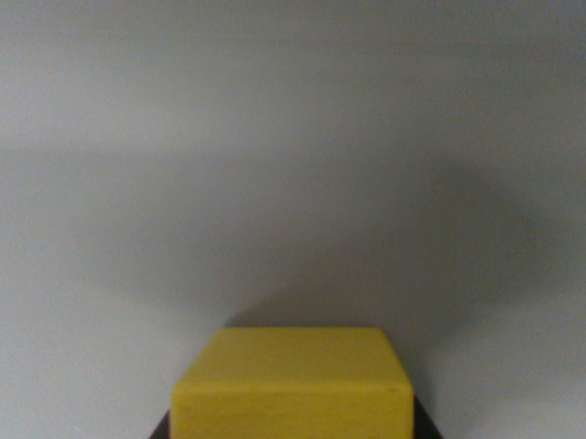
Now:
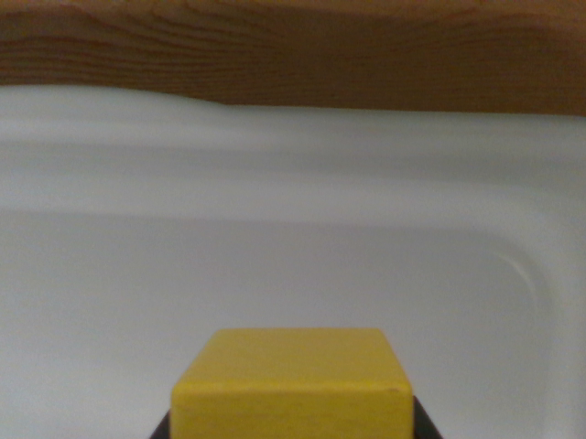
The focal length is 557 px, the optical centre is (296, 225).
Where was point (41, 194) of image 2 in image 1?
out of view
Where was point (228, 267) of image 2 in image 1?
[101, 271]
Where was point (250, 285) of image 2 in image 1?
[154, 314]
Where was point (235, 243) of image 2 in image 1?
[117, 213]
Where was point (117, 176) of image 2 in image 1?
out of view
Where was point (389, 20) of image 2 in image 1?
out of view
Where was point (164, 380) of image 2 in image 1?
out of view
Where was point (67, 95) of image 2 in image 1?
out of view
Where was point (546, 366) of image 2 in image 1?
out of view
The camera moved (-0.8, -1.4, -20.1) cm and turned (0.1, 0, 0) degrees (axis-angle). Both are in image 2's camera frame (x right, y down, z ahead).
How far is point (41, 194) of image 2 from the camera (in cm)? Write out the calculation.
In image 1: out of view, so can't triangulate
Depth by eye ≈ 34.8 cm
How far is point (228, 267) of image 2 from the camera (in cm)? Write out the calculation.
In image 1: (101, 271)
Lens distortion: small
Corrected for the turn = (101, 271) rotated by (-0.1, 0, 0) degrees = (101, 272)
Shift in x = 101 - 228 = -127 px
Pixels from centre = 101 - 296 = -195 px
Depth = (focal length · move right - pixels from centre · move ahead) / shift = (557 · (-0.8) - (-195) · (-20.1)) / (-127) = (-445.6 - 3919.5) / (-127) = -4365.1 / (-127) = 34.4 cm
